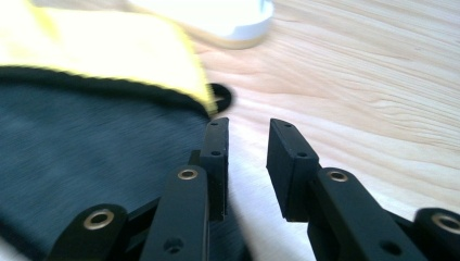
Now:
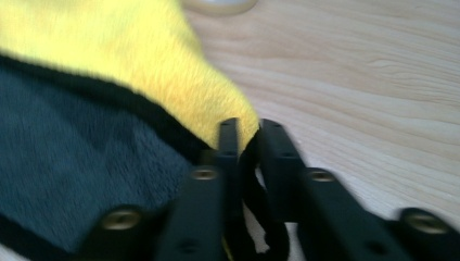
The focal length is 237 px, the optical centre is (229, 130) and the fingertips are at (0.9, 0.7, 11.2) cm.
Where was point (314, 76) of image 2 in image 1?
[319, 114]
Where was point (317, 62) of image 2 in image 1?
[322, 100]
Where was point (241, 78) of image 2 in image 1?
[249, 113]
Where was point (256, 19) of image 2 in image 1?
[266, 53]
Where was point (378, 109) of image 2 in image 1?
[379, 149]
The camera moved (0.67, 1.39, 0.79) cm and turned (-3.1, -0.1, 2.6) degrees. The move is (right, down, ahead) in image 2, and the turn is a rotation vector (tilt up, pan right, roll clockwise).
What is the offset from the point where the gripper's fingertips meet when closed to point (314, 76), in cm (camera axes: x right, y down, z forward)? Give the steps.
In image 1: (319, 114)
Lens distortion: small
With the camera's turn undone = (319, 114) rotated by (3.1, 0.1, -2.6) degrees = (319, 97)
Disparity in y = 97 - 76 = 21 px
Pixels from centre = 97 - 130 = -33 px
Depth = (focal length × move down - pixels from centre × move ahead) / disparity = (237 × 1.39 - (-33) × 0.79) / 21 = (329.43 - (-26.07)) / 21 = 355.5 / 21 = 16.9 cm
Right of the camera = (x - centre x) × depth / focal length = (314 - 229) × 16.9 / 237 = 6.1 cm
Down from the camera = (y - centre y) × depth / focal length = (76 - 130) × 16.9 / 237 = -3.9 cm
Offset = (right, down, depth) - fingertips = (6.1, -3.9, 16.9) - (0.9, 0.7, 11.2) = (5.2, -4.6, 5.7) cm
Between the fingers? no
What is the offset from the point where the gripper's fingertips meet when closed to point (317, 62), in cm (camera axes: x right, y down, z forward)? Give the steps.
In image 1: (322, 100)
Lens distortion: small
With the camera's turn undone = (322, 100) rotated by (3.1, 0.1, -2.6) degrees = (322, 83)
Disparity in y = 83 - 62 = 21 px
Pixels from centre = 83 - 130 = -47 px
Depth = (focal length × move down - pixels from centre × move ahead) / disparity = (237 × 1.39 - (-47) × 0.79) / 21 = (329.43 - (-37.13)) / 21 = 366.56 / 21 = 17.5 cm
Right of the camera = (x - centre x) × depth / focal length = (317 - 229) × 17.5 / 237 = 6.5 cm
Down from the camera = (y - centre y) × depth / focal length = (62 - 130) × 17.5 / 237 = -5.0 cm
Offset = (right, down, depth) - fingertips = (6.5, -5.0, 17.5) - (0.9, 0.7, 11.2) = (5.6, -5.7, 6.3) cm
Between the fingers? no
